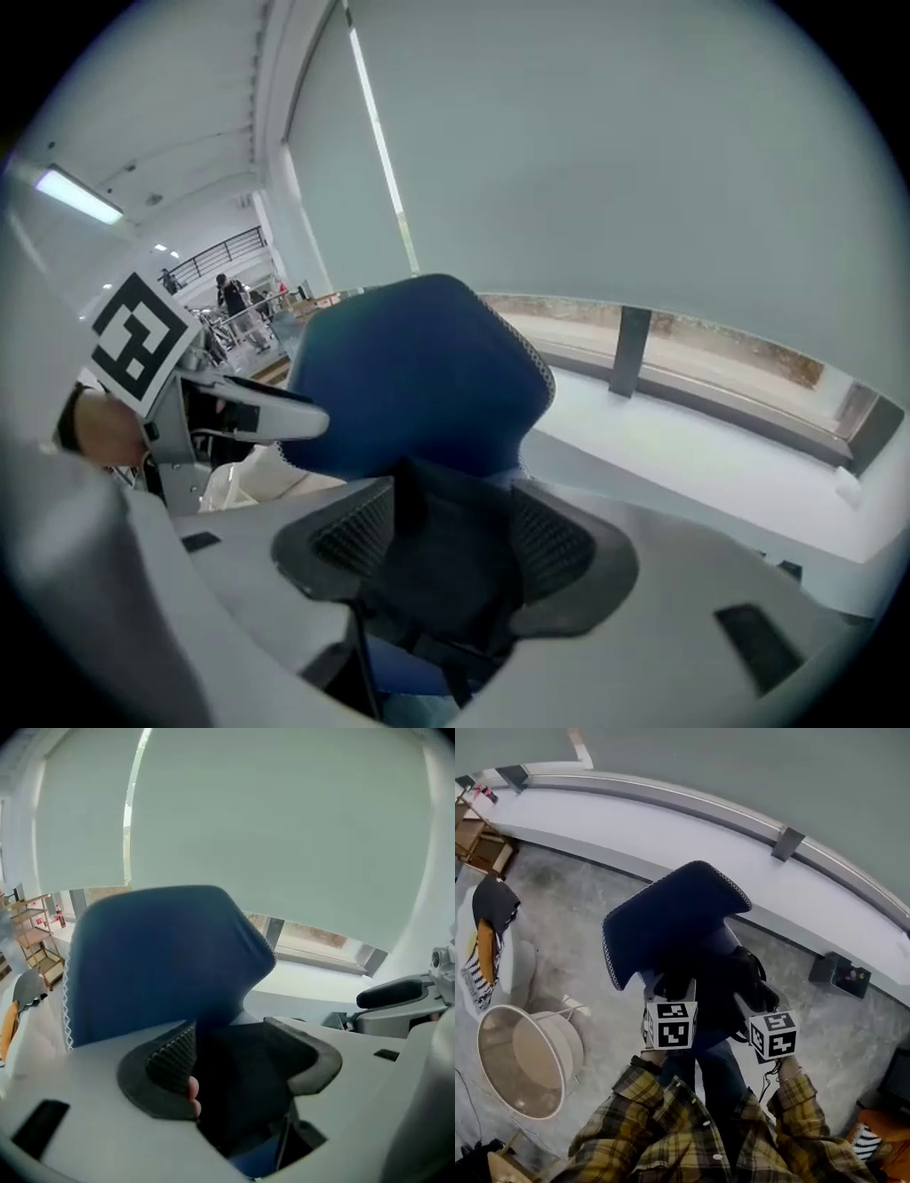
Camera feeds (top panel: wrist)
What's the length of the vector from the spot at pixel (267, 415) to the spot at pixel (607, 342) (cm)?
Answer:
Roughly 86.8 centimeters.
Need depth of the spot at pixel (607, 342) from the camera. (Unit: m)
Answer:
About 0.659 meters from the camera.
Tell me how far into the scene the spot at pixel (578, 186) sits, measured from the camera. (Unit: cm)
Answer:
33.6 centimeters, roughly.
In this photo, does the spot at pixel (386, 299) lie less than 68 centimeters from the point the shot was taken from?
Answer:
yes
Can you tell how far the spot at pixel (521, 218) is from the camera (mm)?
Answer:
472 millimeters.
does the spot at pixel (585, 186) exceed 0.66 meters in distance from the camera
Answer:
no
